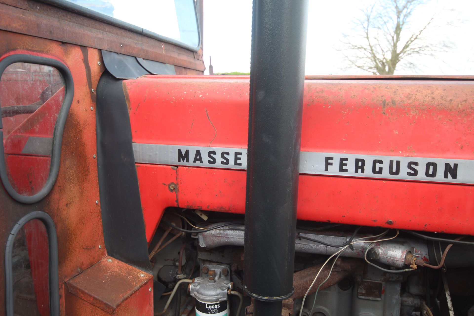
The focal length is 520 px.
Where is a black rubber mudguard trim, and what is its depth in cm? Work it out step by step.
Location: (118, 177)
Edge pixels: (106, 71), (130, 264)
Size in pixels = sqrt((130 - 106)^2 + (264 - 71)^2) = 194 px
Physical size ≈ 46.0 cm
Distance from the camera = focal length * physical size / size in pixels = 520 * 46.0 / 194 = 123.3 cm
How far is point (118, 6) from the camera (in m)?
1.348
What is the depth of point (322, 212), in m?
1.148
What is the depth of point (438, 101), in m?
1.095
